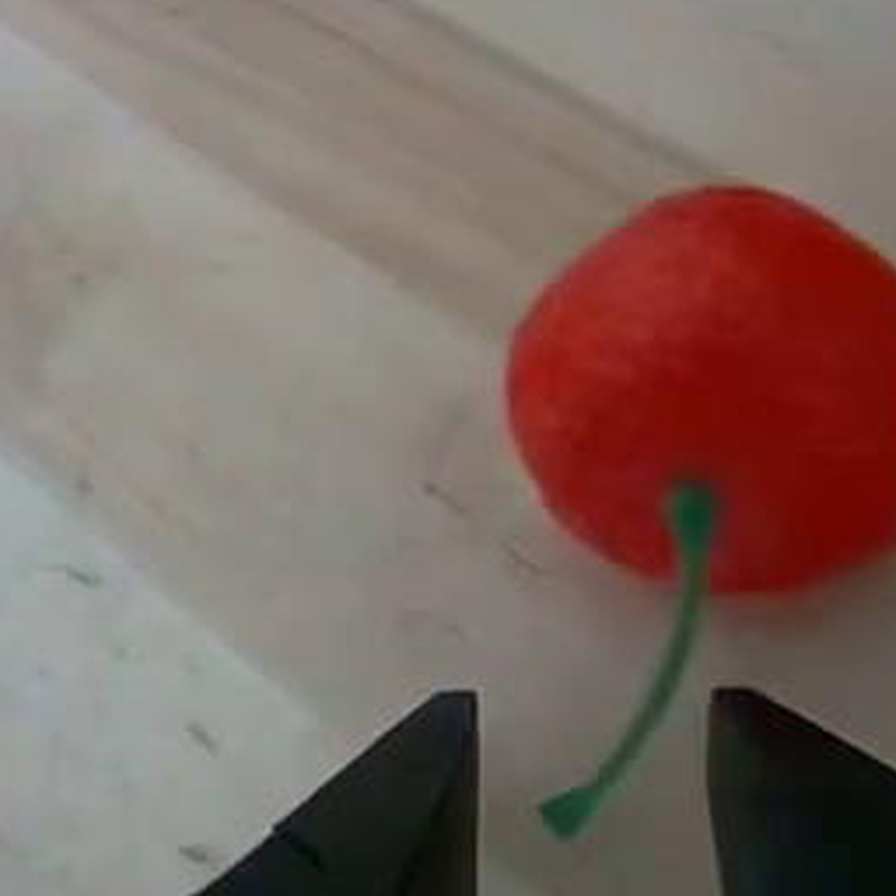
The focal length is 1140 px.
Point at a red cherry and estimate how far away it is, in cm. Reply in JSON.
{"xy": [722, 365], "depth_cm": 9.4}
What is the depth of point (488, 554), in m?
0.12
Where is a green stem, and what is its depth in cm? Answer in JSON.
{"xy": [691, 516], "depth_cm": 10.1}
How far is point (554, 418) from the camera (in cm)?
10.2
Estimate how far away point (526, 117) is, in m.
0.14
